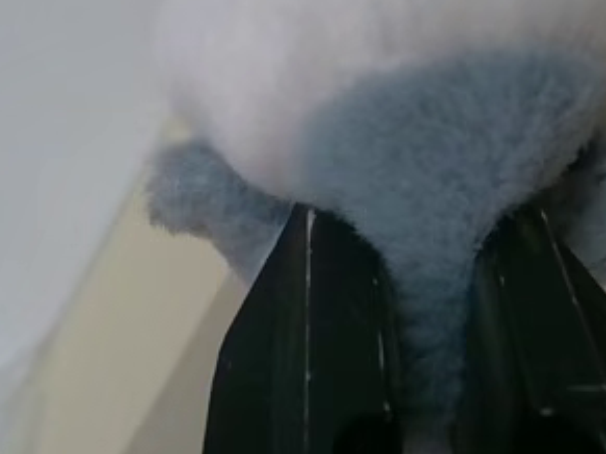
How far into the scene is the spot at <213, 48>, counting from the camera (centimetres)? About 8.3 cm
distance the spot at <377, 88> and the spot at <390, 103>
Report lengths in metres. About 0.002 m
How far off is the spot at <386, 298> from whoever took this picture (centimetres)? About 7.1 cm
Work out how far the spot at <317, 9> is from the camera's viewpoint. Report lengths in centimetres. About 7.8 cm
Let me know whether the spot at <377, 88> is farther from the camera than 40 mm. Yep
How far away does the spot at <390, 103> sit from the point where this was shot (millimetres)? About 75 mm
